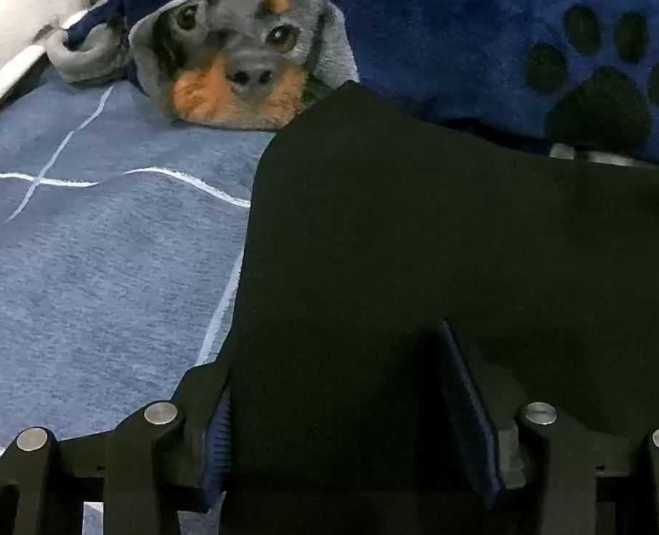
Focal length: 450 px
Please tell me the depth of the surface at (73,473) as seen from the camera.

6.8 cm

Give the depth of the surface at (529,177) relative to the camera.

14.3 cm

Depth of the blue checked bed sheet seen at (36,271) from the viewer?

14.7 cm

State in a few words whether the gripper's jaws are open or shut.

Open, spread apart

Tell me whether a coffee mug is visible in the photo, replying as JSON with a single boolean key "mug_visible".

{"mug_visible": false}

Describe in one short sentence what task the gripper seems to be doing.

The gripper seems to be handling a piece of black fabric on a bed.

